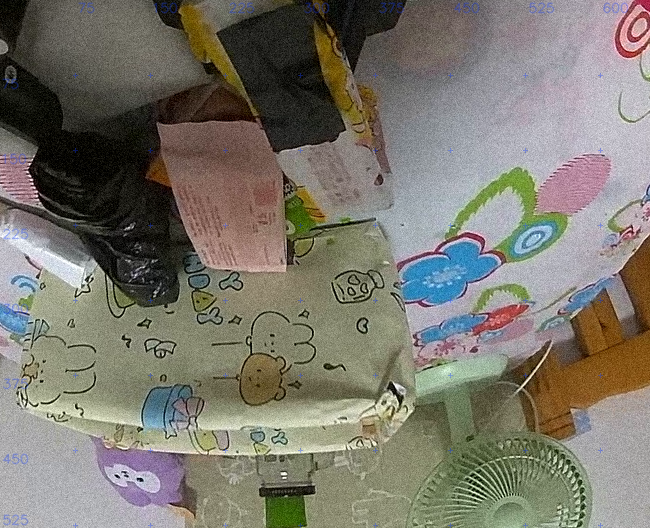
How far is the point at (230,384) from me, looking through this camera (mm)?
167 mm

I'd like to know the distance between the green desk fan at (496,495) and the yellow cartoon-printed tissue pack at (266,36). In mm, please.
469 mm

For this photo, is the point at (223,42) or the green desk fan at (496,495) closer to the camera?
The point at (223,42)

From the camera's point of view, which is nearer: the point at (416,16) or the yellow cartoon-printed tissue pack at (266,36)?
The yellow cartoon-printed tissue pack at (266,36)

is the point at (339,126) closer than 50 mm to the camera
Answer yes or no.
No

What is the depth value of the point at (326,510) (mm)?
573 mm

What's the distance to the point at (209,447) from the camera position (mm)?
289 mm

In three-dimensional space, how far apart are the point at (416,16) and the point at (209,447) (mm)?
304 mm

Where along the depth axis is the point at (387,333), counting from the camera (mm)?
173 mm

